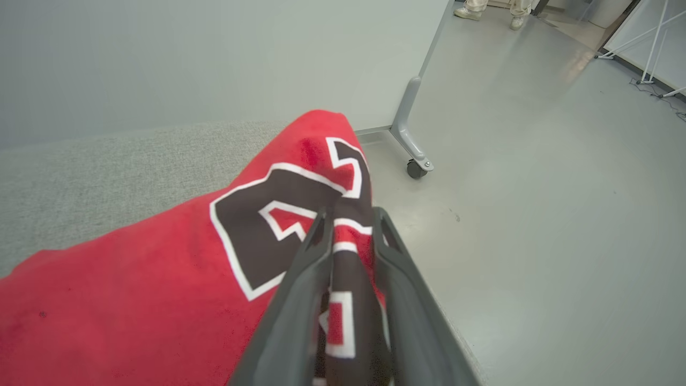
Q1. Point (509, 237) or point (159, 192): which one is nearer the camera?
A1. point (159, 192)

Q2. Point (392, 108) or point (201, 69): which one is nearer the camera?
A2. point (201, 69)

Q3. Point (487, 207) or point (544, 148): which one is nearer the camera?
A3. point (487, 207)

